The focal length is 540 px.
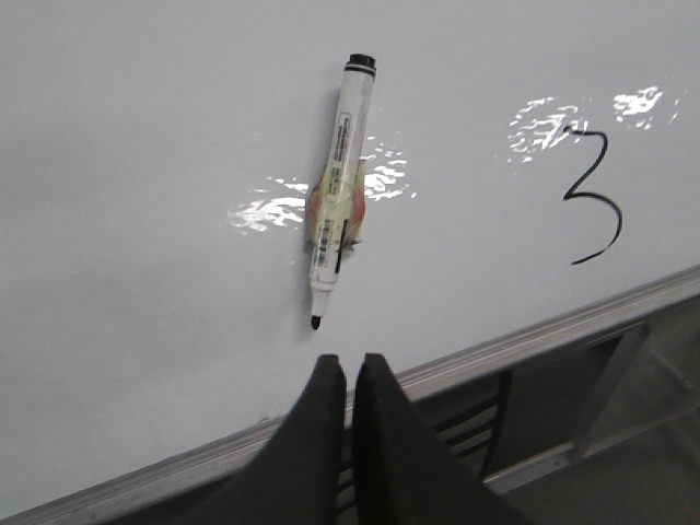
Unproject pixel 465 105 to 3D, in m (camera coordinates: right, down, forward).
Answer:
(0.063, -0.074, 0.297)

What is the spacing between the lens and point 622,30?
0.311m

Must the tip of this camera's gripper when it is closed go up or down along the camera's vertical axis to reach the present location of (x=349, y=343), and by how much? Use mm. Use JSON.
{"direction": "down", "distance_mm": 24}

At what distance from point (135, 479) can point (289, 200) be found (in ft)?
0.528

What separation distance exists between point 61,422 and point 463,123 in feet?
0.840

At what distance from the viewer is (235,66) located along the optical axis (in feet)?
0.866

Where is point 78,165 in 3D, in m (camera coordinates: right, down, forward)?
(-0.127, -0.035, 0.253)

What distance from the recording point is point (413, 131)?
292 mm

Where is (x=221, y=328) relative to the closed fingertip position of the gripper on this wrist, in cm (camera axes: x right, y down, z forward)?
(-6.6, 1.2, 16.2)

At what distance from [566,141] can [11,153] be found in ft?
0.941

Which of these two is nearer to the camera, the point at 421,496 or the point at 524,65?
the point at 421,496

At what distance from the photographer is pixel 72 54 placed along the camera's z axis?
24.6 cm

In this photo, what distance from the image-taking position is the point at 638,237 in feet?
1.107

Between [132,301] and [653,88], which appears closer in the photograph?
[132,301]

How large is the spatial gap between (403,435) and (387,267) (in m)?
0.217

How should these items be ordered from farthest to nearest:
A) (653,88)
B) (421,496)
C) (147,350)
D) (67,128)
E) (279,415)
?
(653,88) > (279,415) > (147,350) > (67,128) > (421,496)

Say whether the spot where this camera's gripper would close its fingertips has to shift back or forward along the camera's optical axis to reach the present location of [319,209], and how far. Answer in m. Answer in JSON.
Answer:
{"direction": "forward", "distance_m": 0.149}

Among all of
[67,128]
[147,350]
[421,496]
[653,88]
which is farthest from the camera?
[653,88]

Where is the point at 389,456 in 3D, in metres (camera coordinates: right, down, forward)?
(0.005, 0.030, 0.076)

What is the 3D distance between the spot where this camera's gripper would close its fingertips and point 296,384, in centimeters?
18.4

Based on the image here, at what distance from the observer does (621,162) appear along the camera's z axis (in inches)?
12.85

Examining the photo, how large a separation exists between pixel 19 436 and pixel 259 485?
0.823 feet

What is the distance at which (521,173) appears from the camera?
1.019ft

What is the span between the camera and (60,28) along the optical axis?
24.3 centimetres

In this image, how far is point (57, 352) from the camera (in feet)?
0.856

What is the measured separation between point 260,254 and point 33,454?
145mm
